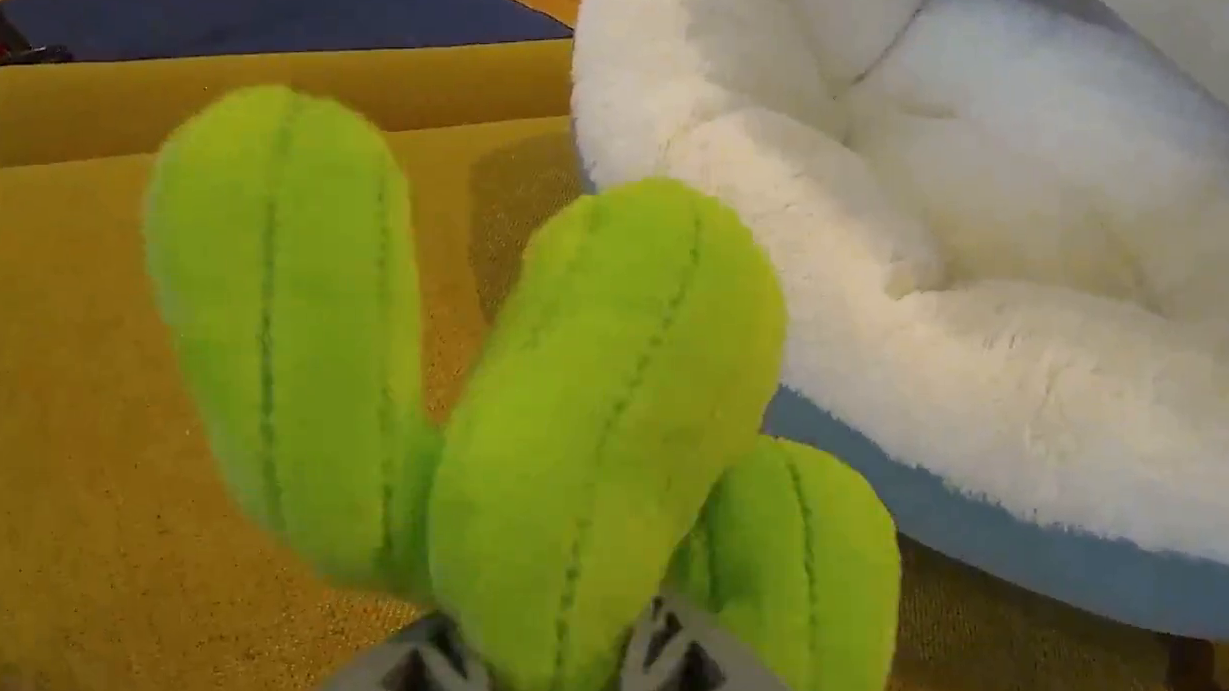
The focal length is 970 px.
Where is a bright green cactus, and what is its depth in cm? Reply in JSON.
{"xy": [603, 468], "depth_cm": 9.9}
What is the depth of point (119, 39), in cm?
202.4
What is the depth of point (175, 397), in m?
0.38
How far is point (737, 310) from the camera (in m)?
0.11
